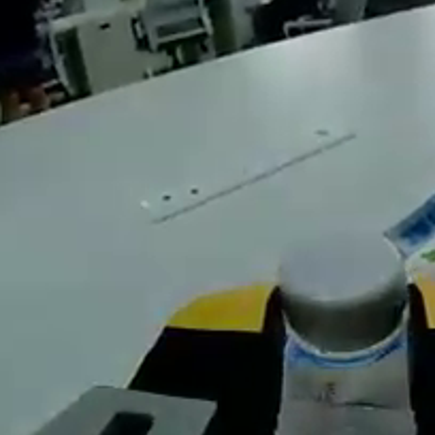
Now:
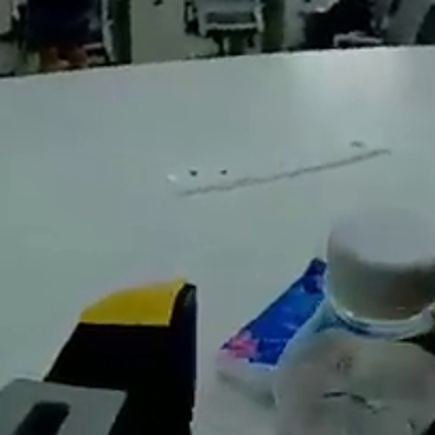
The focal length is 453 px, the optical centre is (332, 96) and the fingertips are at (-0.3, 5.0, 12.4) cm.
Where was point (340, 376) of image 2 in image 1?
[326, 403]
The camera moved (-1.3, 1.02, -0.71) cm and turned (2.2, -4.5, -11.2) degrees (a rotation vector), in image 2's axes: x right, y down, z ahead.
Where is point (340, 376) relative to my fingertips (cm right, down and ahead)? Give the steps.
Match in image 1: (326, 403)
Lens distortion: too large to triangulate
Depth by eye ~ 10.8 cm
Right of the camera ~ 0.2 cm
Down from the camera ~ 7.7 cm
From the fingertips = (right, down, depth) - fingertips = (0.2, 7.7, 10.8) - (-0.3, 5.0, 12.4) = (0.5, 2.7, -1.6) cm
If I closed now, would that point be between the fingertips? no
